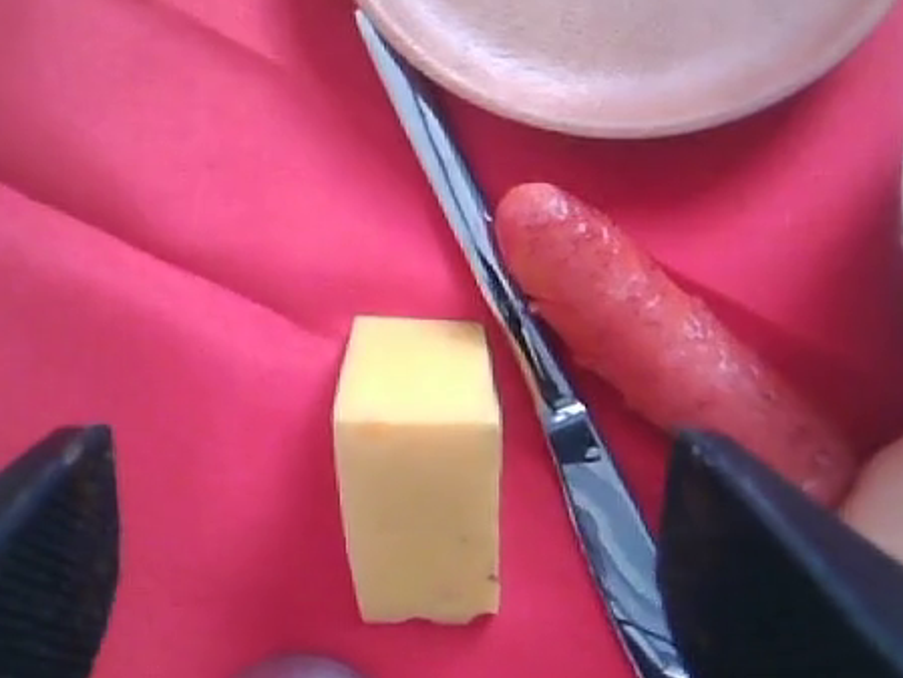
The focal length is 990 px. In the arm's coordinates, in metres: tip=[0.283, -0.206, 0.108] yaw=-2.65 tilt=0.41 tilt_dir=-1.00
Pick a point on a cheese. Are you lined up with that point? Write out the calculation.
Cheese: at (415, 415)
Spot straight below the gripper: (407, 413)
Offset right in the picture ≈ 0.002 m
Offset up in the picture ≈ 0.000 m
Picture right, in the arm's axes = (cos(yaw), sin(yaw)) = (cos(-2.65), sin(-2.65)) = (-0.882, -0.472)
Picture up, in the arm's axes = (-sin(yaw), cos(yaw)) = (0.472, -0.882)
Move = offset right × picture right + offset up × picture up = 0.002 × (-0.882, -0.472) + 0.000 × (0.472, -0.882) = (-0.002, -0.001) m
Goal = tip + move = (0.283, -0.206) + (-0.002, -0.001) = (0.281, -0.207) m
Length of the move = √((-0.002)² + (-0.001)²) = 0.002 m
Lined up (within 0.02 m)? 0.002 < 0.02, so yes
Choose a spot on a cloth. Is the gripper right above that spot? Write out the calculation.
Cloth: at (141, 194)
Spot straight below the gripper: (407, 413)
Offset right in the picture ≈ -0.066 m
Offset up in the picture ≈ 0.048 m
Picture right, in the arm's axes = (cos(yaw), sin(yaw)) = (cos(-2.65), sin(-2.65)) = (-0.882, -0.472)
Picture up, in the arm's axes = (-sin(yaw), cos(yaw)) = (0.472, -0.882)
Move = offset right × picture right + offset up × picture up = -0.066 × (-0.882, -0.472) + 0.048 × (0.472, -0.882) = (0.081, -0.011) m
Goal = tip + move = (0.283, -0.206) + (0.081, -0.011) = (0.364, -0.217) m
Length of the move = √(0.081² + (-0.011)²) = 0.082 m
Lined up (within 0.02 m)? 0.082 ≥ 0.02, so no
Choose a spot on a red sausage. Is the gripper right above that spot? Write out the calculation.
Red sausage: at (634, 328)
Spot straight below the gripper: (407, 413)
Offset right in the picture ≈ 0.050 m
Offset up in the picture ≈ 0.017 m
Picture right, in the arm's axes = (cos(yaw), sin(yaw)) = (cos(-2.65), sin(-2.65)) = (-0.882, -0.472)
Picture up, in the arm's axes = (-sin(yaw), cos(yaw)) = (0.472, -0.882)
Move = offset right × picture right + offset up × picture up = 0.050 × (-0.882, -0.472) + 0.017 × (0.472, -0.882) = (-0.036, -0.039) m
Goal = tip + move = (0.283, -0.206) + (-0.036, -0.039) = (0.247, -0.245) m
Length of the move = √((-0.036)² + (-0.039)²) = 0.053 m
Lined up (within 0.02 m)? 0.053 ≥ 0.02, so no
